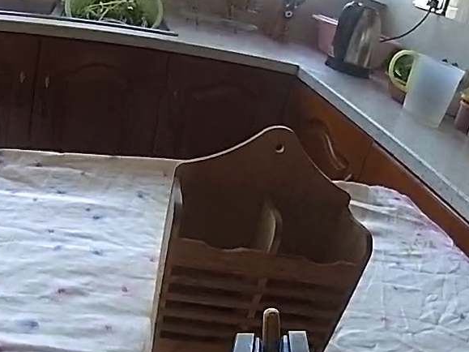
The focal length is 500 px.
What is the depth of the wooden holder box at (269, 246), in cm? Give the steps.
True span: about 15.1 cm
Endpoints: (162, 239), (369, 254)
Span in pixels = sqrt((369 - 162)^2 + (254 - 239)^2) = 208 px
Distance = focal length * true span / span in pixels = 500 * 15.1 / 208 = 36.3 cm
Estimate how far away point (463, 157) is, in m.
1.01
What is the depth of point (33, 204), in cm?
51.5
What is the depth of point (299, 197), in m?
0.40
